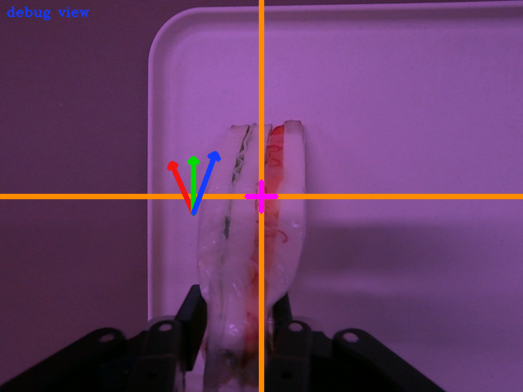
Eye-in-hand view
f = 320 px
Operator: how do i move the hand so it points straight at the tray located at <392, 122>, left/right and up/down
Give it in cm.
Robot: 9.4 to the right and 9.4 up
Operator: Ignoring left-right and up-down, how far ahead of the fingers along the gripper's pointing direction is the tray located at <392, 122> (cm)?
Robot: 5.2
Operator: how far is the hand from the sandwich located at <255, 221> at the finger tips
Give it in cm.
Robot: 5.0
